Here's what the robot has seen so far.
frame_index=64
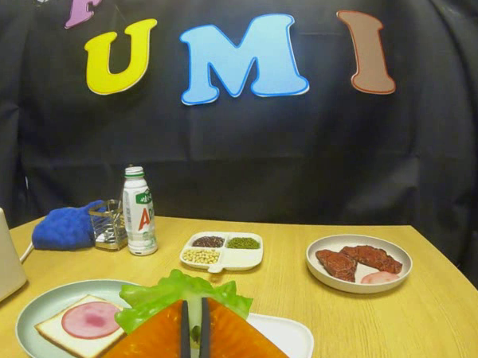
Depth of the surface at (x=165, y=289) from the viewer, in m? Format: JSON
{"value_m": 0.155}
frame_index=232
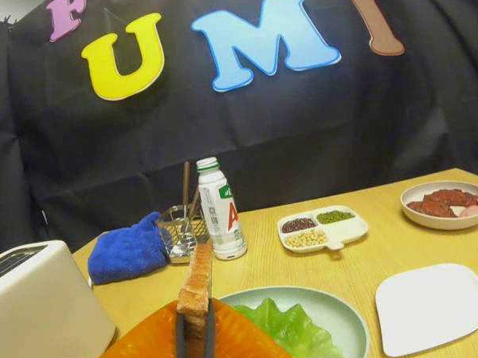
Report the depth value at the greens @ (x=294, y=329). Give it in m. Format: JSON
{"value_m": 0.225}
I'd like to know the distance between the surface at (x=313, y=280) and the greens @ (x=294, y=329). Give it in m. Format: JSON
{"value_m": 0.124}
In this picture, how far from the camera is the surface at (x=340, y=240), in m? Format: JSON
{"value_m": 0.417}
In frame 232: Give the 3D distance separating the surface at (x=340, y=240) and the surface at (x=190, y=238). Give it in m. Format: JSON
{"value_m": 0.281}
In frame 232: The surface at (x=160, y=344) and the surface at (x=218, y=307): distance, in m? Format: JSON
{"value_m": 0.044}
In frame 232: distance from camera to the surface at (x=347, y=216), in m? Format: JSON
{"value_m": 0.500}
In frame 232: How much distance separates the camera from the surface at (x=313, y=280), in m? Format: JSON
{"value_m": 0.339}
